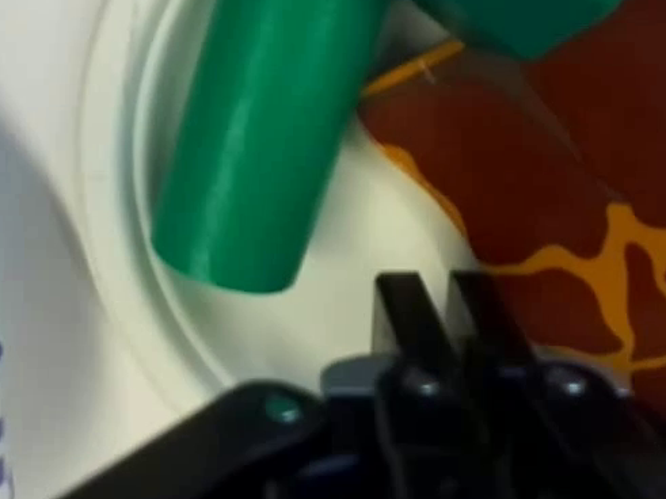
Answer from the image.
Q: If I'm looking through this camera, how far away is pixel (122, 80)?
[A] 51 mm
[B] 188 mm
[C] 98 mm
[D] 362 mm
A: [B]
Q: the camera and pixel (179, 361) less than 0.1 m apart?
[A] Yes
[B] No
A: [B]
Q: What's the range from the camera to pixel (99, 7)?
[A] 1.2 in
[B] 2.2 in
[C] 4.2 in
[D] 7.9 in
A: [D]
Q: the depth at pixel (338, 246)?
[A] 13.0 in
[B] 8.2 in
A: [B]
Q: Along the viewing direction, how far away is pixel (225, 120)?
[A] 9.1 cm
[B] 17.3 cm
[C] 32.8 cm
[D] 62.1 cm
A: [B]
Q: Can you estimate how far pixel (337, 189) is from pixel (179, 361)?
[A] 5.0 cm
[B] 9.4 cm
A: [A]
